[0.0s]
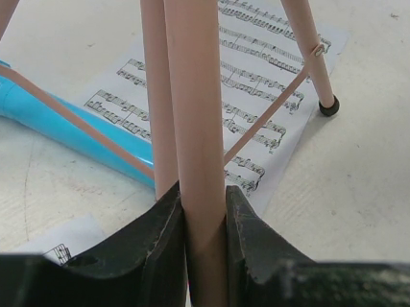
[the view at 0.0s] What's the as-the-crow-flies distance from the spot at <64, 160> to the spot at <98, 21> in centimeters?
roughly 19.0 cm
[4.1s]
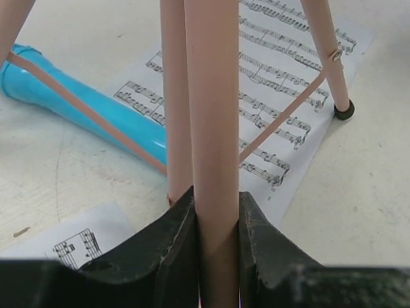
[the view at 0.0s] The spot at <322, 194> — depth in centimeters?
roughly 33.0 cm
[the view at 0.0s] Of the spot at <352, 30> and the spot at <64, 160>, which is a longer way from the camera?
the spot at <352, 30>
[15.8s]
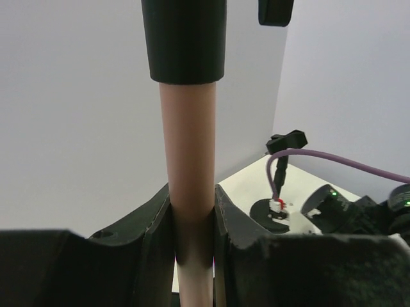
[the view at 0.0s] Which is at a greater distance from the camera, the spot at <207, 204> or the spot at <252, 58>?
the spot at <252, 58>
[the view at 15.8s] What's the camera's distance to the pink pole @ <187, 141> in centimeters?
roughly 8.7 cm
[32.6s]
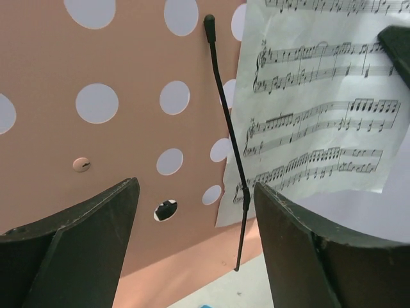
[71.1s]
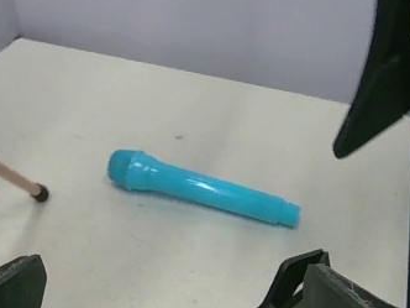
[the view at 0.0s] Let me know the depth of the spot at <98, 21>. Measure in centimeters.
roughly 43.7 cm
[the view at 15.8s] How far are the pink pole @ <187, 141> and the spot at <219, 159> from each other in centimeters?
roughly 63.3 cm
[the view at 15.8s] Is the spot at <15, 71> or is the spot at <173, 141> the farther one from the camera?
the spot at <15, 71>
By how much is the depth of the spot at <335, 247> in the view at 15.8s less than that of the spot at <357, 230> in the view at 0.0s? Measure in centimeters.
28.0 cm
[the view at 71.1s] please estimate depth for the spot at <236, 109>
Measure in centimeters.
roughly 75.3 cm
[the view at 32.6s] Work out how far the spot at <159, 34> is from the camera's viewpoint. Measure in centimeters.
roughly 12.2 cm
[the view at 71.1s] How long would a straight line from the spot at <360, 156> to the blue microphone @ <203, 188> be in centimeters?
roughly 24.3 cm
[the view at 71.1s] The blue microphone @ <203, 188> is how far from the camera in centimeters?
roughly 56.9 cm
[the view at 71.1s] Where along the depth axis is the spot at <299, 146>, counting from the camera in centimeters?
roughly 68.9 cm
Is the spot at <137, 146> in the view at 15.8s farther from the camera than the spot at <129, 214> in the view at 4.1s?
yes
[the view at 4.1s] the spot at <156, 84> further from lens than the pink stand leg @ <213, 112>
yes
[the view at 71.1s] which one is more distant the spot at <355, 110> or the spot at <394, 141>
the spot at <394, 141>
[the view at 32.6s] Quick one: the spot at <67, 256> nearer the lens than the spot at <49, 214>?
yes
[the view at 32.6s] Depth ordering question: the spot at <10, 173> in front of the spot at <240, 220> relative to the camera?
yes
